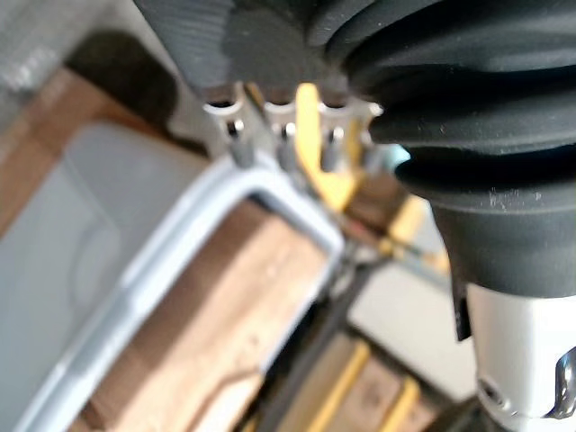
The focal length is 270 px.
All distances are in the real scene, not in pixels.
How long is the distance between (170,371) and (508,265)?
0.303 meters

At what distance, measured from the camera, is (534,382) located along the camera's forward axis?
0.280 feet

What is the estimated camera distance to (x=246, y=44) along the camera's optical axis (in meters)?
0.081

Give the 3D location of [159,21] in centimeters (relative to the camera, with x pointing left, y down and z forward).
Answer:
(3.7, -5.5, 7.4)

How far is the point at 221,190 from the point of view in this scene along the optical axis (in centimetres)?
22.3

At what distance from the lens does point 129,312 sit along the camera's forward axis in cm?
21.7

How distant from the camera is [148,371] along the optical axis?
254 millimetres

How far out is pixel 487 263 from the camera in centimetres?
7.4

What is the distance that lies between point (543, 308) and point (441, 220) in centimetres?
3.2

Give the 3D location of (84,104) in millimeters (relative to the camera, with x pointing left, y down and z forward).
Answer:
(296, -165, 379)

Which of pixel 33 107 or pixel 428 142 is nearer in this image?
pixel 428 142

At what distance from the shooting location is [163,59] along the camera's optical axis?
24.02 inches

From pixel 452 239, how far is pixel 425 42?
0.174 ft

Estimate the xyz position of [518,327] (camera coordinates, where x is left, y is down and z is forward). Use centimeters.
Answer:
(-6.2, 2.9, 7.7)

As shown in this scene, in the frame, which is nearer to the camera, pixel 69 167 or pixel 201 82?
pixel 201 82

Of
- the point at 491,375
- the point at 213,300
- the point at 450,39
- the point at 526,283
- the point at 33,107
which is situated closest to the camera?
the point at 450,39

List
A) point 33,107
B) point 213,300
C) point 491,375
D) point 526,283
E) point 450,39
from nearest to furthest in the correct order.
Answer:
point 450,39, point 526,283, point 491,375, point 213,300, point 33,107

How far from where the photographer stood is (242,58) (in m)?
0.088

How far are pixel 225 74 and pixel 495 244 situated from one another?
9.8cm

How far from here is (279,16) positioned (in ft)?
0.231

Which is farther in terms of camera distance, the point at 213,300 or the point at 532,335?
the point at 213,300
